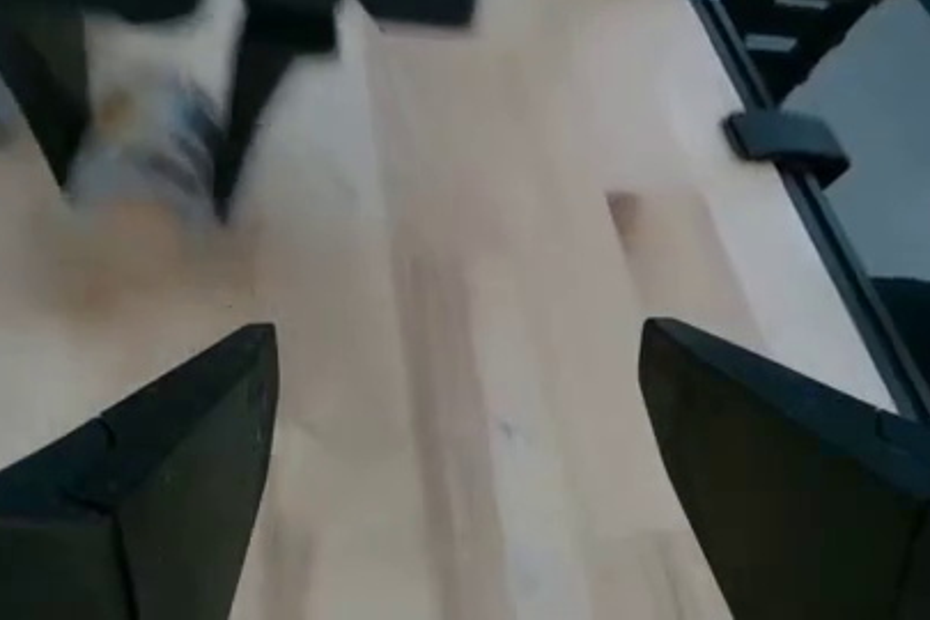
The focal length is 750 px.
What's the depth of the jar at (152,150) in this frame? (Unit: meters) Digits only.
Answer:
0.219
How far must the arm move sideways so the gripper is aligned with the jar at (152,150)? (Unit: meters) Digits only. Count right as positive.
Answer:
-0.079
